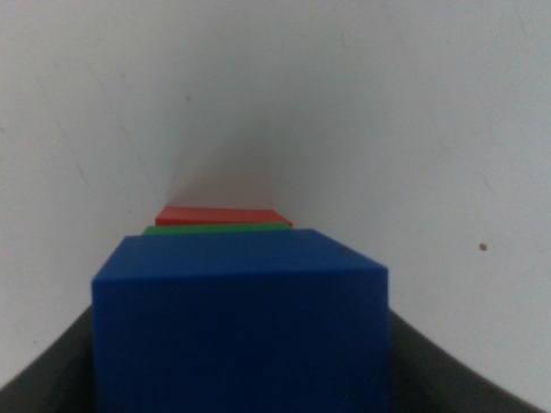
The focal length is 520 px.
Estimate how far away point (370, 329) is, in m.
0.099
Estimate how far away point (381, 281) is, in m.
0.101
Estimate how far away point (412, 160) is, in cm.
23.7
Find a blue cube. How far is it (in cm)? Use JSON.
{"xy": [240, 321], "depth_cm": 9.5}
